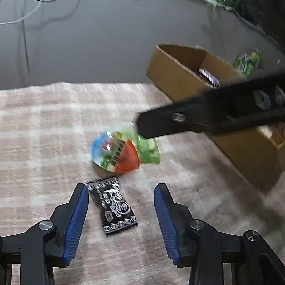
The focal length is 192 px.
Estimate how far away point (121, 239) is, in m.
0.133
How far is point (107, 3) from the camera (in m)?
0.483
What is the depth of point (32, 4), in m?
0.412
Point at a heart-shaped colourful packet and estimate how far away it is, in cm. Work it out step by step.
Location: (114, 153)
Opposite edges: (91, 153), (136, 151)
Apparent size = sqrt((136 - 91)^2 + (153 - 151)^2) = 45 px
Real size ≈ 4.2 cm
Distance from the camera = focal length * real size / apparent size = 192 * 4.2 / 45 = 17.9 cm
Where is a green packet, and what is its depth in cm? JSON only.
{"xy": [150, 147], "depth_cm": 19.8}
